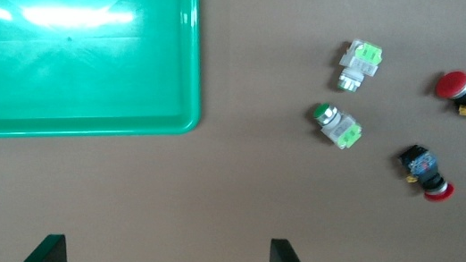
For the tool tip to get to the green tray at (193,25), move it 1 cm to the right, 16 cm up and 28 cm forward.
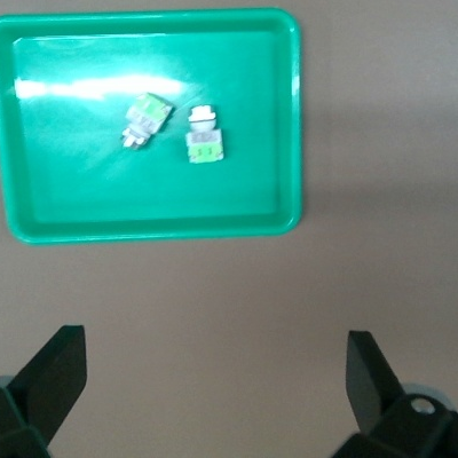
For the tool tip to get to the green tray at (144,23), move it 10 cm to the left, 21 cm up and 33 cm forward.
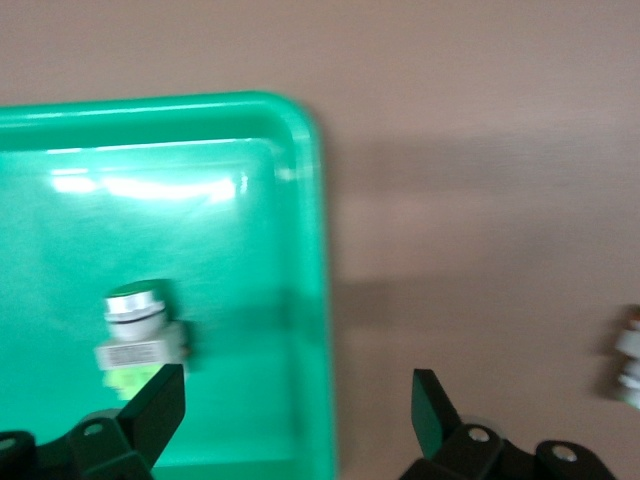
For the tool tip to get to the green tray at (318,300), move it 1 cm to the right, 3 cm up and 5 cm forward.
